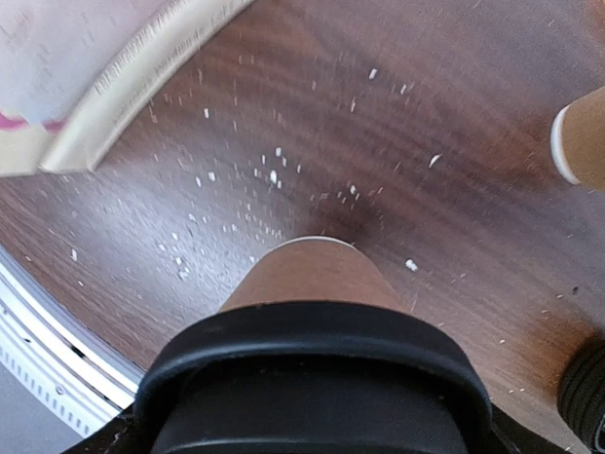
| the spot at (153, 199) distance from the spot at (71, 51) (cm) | 12.3 |
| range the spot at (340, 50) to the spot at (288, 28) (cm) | 3.7 |
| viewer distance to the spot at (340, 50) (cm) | 19.0 |
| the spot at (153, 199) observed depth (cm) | 21.1 |
